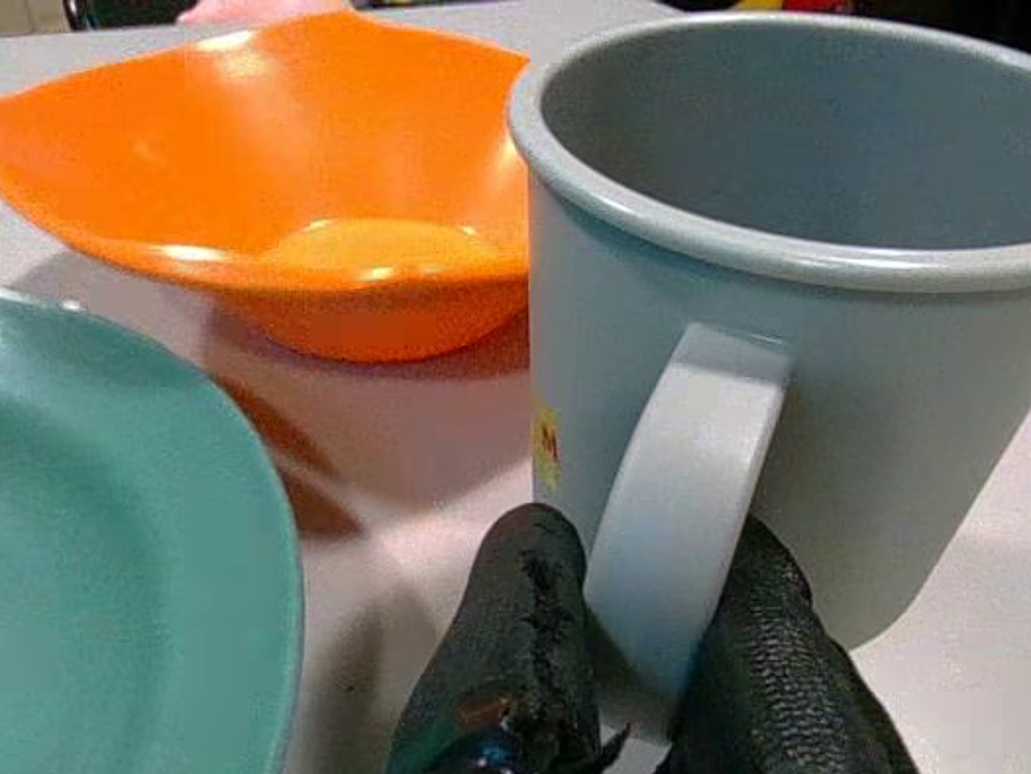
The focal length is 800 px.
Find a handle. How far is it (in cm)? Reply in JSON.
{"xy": [682, 492], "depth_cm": 6.7}
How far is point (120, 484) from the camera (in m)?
0.160
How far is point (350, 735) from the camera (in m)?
0.143
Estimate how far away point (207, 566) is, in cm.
14.3
